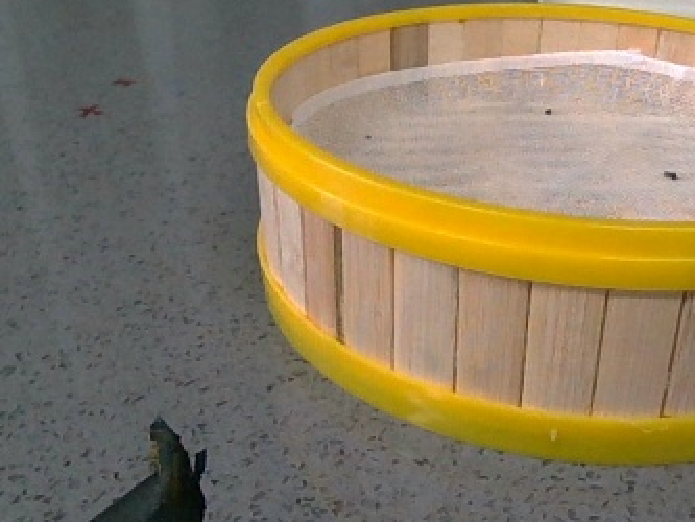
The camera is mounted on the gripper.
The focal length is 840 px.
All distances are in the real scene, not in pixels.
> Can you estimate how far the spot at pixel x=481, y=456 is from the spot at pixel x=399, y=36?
Approx. 20 centimeters
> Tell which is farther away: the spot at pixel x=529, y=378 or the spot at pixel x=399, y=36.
The spot at pixel x=399, y=36
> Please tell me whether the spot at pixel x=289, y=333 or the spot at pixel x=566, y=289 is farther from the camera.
The spot at pixel x=289, y=333
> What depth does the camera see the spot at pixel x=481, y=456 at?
Approx. 21 centimeters
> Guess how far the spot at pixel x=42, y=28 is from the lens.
Approx. 60 centimeters
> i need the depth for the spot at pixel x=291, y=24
Approx. 63 centimeters
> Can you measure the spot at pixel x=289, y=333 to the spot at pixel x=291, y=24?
Approx. 42 centimeters
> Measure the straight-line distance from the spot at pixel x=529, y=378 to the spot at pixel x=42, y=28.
Approx. 51 centimeters
